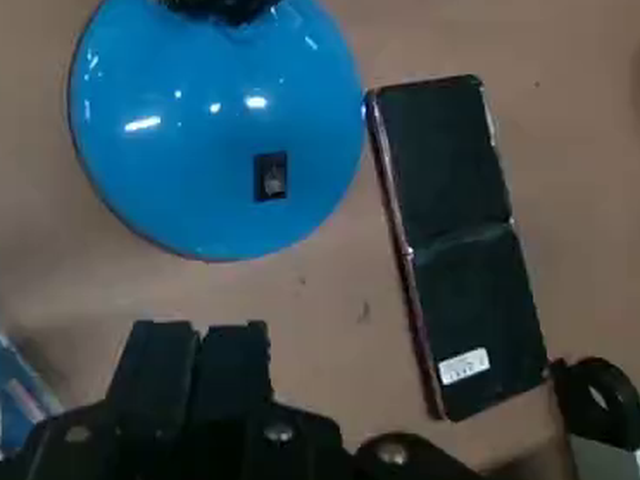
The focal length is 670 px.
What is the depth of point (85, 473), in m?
0.087
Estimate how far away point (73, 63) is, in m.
0.278
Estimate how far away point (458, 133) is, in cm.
35.1
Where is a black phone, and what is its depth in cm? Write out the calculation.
Pixel: (449, 211)
Endpoints: (417, 83), (493, 402)
Size in pixels = √((493 - 417)² + (402 - 83)²) = 328 px
True size ≈ 16.6 cm
Distance from the camera = focal length · true size / size in pixels = 670 · 16.6 / 328 = 33.9 cm
